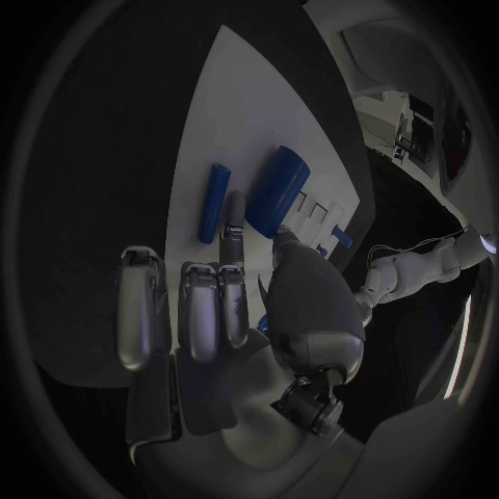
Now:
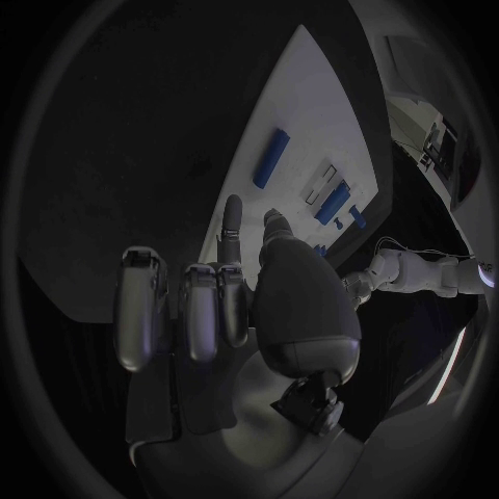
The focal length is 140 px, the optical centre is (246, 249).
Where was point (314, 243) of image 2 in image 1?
hidden
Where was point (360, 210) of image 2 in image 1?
[343, 228]
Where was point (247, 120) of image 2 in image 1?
[177, 162]
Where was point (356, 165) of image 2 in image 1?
[330, 181]
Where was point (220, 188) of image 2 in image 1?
[165, 250]
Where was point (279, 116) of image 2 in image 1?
[217, 147]
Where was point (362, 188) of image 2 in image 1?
[342, 204]
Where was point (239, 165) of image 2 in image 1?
[180, 220]
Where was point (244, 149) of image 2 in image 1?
[181, 199]
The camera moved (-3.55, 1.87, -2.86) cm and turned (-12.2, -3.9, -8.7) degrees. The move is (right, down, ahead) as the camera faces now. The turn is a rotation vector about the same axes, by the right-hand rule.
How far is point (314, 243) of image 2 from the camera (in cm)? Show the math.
In image 1: hidden, so can't triangulate
Depth ~ 31.8 cm
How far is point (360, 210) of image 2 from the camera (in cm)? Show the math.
In image 1: (343, 228)
Lens distortion: too large to triangulate
Depth ~ 30.1 cm
